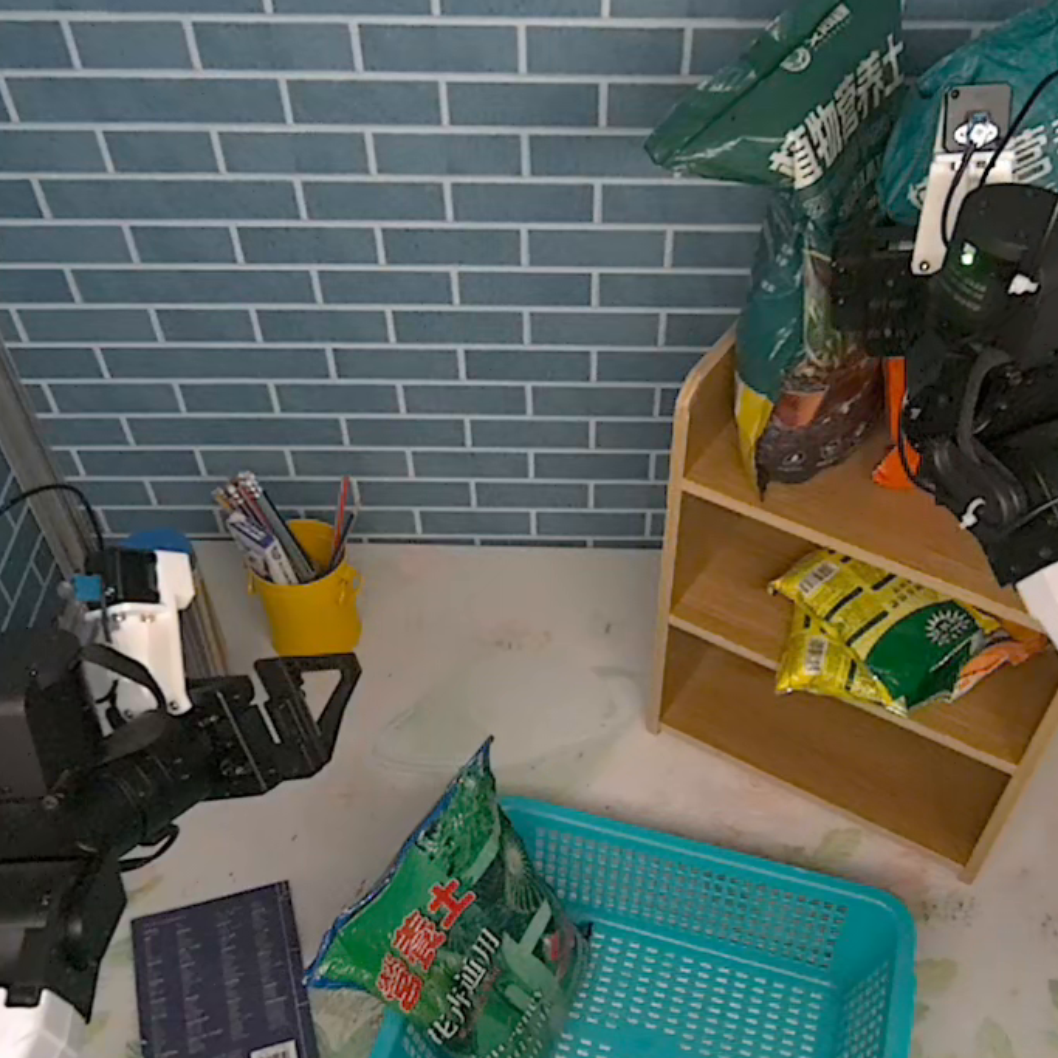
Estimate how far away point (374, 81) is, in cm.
88.0
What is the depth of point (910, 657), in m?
0.88
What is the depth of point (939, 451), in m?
0.54
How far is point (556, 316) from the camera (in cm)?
103.3
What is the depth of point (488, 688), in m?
1.13
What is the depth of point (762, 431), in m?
0.78
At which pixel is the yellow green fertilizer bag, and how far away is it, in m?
(852, 629), 0.886 m
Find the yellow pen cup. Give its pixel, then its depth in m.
(309, 620), 1.110 m
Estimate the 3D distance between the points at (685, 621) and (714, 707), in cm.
15.2
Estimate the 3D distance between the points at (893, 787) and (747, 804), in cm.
13.2
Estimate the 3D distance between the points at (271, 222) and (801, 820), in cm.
69.7
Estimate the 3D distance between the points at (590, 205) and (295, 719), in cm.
56.4
